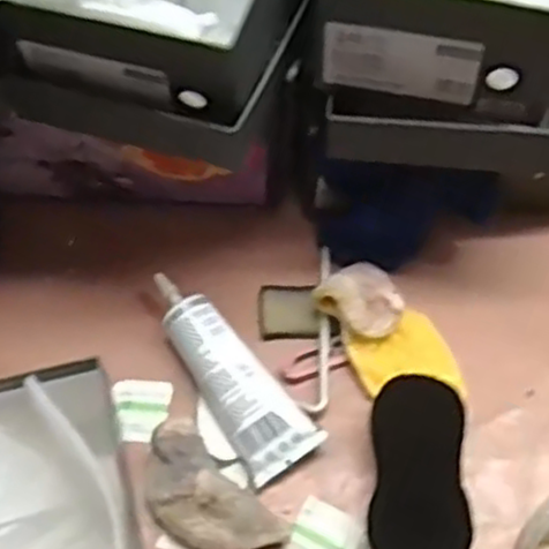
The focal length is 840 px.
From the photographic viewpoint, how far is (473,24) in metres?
0.512

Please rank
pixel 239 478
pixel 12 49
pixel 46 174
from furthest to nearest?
pixel 46 174
pixel 239 478
pixel 12 49

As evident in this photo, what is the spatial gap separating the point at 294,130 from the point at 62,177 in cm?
19.2

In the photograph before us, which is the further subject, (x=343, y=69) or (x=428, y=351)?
(x=428, y=351)

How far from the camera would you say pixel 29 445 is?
0.521 meters

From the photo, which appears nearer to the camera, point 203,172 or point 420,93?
point 420,93

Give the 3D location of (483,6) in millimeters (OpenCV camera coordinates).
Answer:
(128, -164, 506)

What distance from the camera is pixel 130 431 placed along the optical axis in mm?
598

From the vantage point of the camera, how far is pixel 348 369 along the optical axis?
0.621m

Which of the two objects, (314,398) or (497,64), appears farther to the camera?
(314,398)

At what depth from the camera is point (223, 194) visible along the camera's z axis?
0.686 metres

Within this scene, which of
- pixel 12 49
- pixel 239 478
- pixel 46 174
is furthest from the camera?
pixel 46 174

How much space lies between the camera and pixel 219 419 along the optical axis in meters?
0.586

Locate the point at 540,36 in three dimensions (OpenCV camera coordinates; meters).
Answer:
(0.163, -0.146, 0.510)

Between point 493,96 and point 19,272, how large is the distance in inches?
15.69

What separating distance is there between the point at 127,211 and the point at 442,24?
303 mm

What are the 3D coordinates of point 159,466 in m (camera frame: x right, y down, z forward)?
(-0.078, 0.130, 0.571)

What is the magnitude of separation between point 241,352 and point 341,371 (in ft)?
0.260

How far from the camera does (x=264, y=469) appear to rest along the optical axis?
56.8 centimetres

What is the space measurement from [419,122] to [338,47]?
0.079 meters

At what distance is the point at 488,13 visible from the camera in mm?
506

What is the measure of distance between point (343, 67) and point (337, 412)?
0.798 feet

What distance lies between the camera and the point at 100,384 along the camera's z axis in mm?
533
